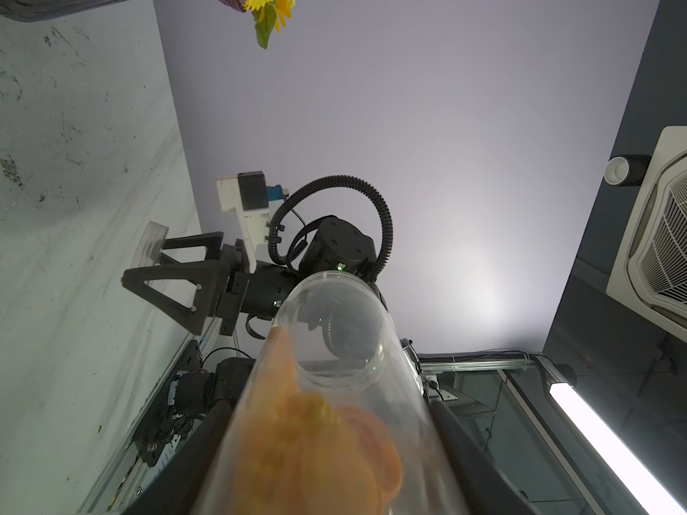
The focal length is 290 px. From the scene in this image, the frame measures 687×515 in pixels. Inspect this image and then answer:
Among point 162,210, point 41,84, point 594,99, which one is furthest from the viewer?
point 594,99

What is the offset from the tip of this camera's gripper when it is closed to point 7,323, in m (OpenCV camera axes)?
(-0.290, 0.005, 0.144)

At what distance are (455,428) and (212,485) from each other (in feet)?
0.215

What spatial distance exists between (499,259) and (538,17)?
0.489 m

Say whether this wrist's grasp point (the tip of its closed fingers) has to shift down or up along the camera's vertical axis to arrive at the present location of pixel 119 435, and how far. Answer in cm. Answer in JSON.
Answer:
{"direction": "down", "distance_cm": 17.0}

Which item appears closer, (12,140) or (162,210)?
(12,140)

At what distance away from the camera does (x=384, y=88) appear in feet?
1.990

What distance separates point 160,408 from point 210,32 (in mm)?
642

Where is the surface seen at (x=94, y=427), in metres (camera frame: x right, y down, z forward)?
(-0.293, 0.188, 0.330)

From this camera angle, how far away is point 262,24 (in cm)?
26.8

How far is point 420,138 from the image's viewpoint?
0.651 meters

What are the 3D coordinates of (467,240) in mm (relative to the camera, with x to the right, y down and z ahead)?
(318, -42, 758)

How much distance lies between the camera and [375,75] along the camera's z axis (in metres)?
0.596

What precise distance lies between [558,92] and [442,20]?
0.290m

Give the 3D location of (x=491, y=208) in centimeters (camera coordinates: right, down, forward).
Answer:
(36.3, -11.3, 72.6)

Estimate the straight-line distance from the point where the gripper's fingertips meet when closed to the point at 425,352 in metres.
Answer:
0.881

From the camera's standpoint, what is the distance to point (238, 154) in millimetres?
641

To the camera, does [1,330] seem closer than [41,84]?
Yes

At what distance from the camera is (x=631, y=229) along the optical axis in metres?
1.781

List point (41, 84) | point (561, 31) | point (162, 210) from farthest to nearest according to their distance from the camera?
point (561, 31), point (162, 210), point (41, 84)

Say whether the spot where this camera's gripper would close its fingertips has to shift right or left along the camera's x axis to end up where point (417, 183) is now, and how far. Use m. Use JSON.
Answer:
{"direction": "right", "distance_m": 0.177}

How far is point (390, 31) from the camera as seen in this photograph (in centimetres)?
56.6

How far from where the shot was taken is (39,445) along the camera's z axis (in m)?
0.265

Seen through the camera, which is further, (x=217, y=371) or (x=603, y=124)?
(x=603, y=124)

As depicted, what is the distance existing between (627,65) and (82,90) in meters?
0.955

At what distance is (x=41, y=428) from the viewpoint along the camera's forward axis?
0.267m

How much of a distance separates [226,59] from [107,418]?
0.602 meters
